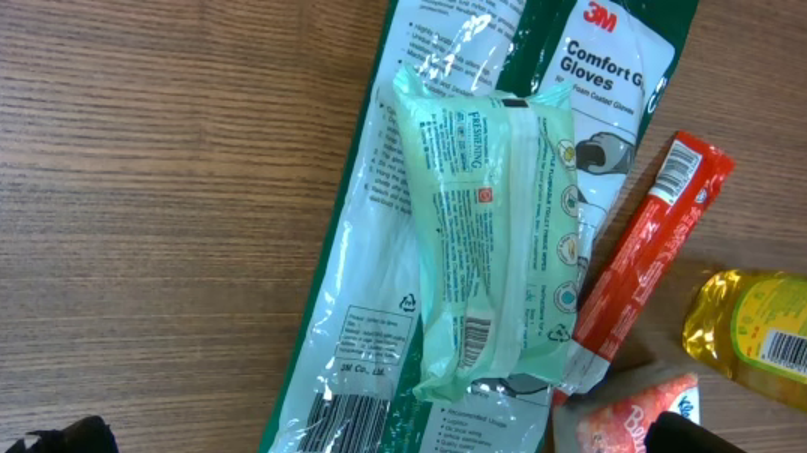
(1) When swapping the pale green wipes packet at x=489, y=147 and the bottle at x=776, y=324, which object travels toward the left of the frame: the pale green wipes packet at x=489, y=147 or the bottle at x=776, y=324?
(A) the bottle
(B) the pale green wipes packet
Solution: A
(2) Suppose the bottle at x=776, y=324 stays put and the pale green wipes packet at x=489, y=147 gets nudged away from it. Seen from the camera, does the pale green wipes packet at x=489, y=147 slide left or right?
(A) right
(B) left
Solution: B
